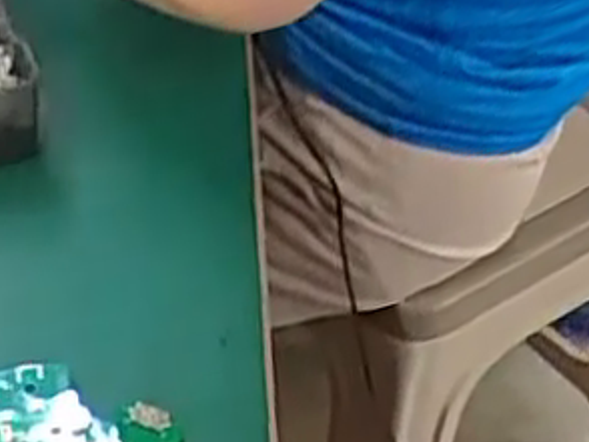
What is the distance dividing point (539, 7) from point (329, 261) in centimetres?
22.4

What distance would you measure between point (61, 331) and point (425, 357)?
46.4 centimetres

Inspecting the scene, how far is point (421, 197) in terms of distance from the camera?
2.823 ft

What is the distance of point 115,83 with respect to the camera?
0.656 m

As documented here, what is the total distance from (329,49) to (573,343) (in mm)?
683

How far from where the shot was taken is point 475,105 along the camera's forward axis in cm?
82.2

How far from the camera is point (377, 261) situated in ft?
2.837

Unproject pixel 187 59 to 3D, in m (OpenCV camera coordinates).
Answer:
(-0.055, -0.083, 0.668)

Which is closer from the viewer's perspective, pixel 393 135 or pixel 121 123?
pixel 121 123

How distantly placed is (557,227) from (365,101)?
0.238 metres

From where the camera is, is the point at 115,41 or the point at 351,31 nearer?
the point at 115,41

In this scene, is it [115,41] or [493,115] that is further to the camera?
[493,115]

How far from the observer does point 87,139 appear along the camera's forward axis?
634 millimetres

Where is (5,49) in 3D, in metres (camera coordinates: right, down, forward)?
(-0.143, -0.085, 0.637)

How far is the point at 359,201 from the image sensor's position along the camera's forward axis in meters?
0.844

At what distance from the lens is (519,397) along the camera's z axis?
1.413 m

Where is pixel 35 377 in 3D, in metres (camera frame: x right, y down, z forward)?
(-0.105, 0.063, 0.517)

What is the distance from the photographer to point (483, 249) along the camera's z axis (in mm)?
899

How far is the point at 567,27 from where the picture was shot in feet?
2.622

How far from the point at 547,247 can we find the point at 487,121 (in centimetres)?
17.8

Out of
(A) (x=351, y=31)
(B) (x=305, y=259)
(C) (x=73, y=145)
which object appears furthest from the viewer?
(B) (x=305, y=259)

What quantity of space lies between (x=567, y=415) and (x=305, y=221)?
680 millimetres

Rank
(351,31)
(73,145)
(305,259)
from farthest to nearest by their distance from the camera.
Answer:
(305,259) → (351,31) → (73,145)
